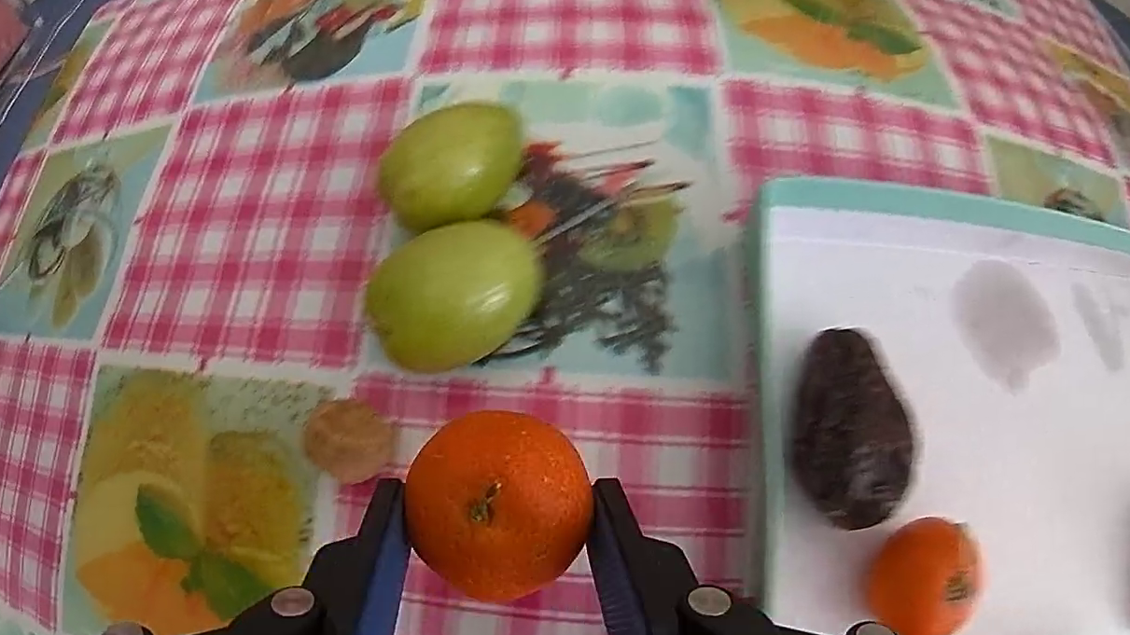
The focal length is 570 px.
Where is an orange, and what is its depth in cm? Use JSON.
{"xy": [498, 517], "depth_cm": 9.7}
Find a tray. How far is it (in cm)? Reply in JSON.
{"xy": [963, 230], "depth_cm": 14.9}
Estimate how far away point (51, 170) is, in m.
0.250
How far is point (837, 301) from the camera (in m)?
0.160
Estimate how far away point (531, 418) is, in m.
0.110
